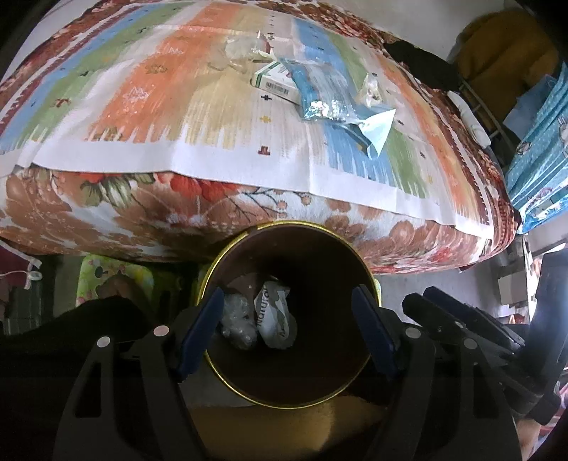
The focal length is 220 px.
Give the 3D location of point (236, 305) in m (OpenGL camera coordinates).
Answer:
(-0.103, -0.144, -0.417)

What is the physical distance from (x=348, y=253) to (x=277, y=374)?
22.7cm

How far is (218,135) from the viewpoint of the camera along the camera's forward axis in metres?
0.22

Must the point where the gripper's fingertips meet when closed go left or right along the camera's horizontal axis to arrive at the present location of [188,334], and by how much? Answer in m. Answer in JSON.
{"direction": "left", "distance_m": 0.040}

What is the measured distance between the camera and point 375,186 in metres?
0.28

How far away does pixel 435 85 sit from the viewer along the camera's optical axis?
779 millimetres

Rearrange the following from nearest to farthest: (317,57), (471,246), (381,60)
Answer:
(317,57), (471,246), (381,60)

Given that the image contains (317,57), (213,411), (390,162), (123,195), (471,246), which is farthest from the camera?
(471,246)

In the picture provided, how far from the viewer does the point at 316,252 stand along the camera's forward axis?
13.52 inches

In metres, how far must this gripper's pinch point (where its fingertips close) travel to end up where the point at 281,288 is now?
0.33

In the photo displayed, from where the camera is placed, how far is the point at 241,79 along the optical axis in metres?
0.27

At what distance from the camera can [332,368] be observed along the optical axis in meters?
0.28

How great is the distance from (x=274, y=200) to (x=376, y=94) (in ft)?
0.73

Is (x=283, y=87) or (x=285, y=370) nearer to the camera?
(x=283, y=87)

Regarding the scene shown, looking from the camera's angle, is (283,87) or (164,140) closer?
(164,140)

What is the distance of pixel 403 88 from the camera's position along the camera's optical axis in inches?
21.92

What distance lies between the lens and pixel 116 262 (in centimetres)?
39.4

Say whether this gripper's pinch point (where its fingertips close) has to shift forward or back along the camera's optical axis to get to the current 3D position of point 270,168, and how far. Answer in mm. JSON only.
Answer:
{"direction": "forward", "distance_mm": 100}

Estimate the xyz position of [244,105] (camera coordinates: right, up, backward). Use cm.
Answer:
(-5.7, 17.0, -24.8)

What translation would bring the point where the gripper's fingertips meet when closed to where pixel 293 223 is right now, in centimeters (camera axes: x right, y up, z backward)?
(0.8, 4.9, -14.3)

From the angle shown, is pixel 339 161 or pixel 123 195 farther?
pixel 339 161

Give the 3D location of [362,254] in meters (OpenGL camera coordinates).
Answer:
(0.145, -0.039, -0.402)

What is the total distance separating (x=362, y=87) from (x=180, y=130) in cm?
25.4

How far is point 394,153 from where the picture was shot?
341mm

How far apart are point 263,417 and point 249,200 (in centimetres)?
29.2

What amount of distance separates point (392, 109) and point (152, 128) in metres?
0.33

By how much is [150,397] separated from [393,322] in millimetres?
95
